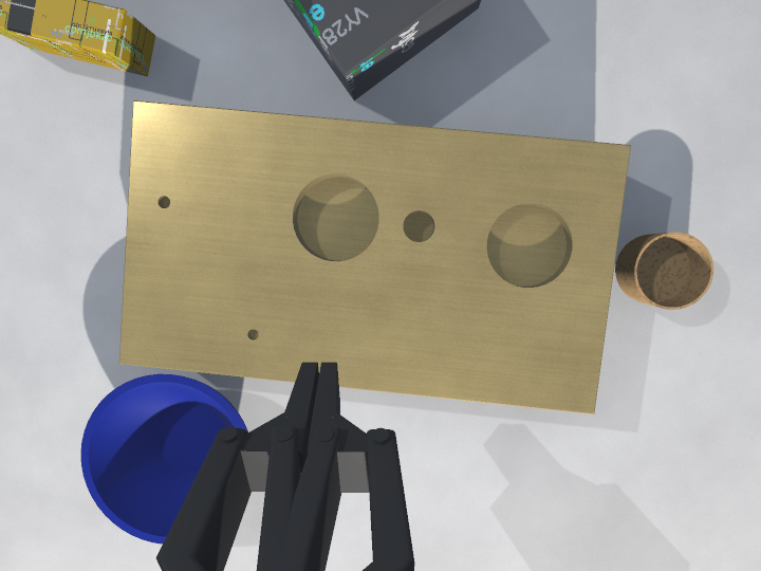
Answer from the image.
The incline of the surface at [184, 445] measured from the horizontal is 0 degrees.
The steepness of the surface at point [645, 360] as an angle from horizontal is 0 degrees.
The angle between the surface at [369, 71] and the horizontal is 90 degrees.
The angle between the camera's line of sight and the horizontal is 85 degrees.
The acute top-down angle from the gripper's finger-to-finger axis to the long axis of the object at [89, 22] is 14 degrees.
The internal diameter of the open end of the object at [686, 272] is 3 cm.
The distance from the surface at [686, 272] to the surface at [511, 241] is 9 cm.
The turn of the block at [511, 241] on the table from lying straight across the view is 6 degrees.
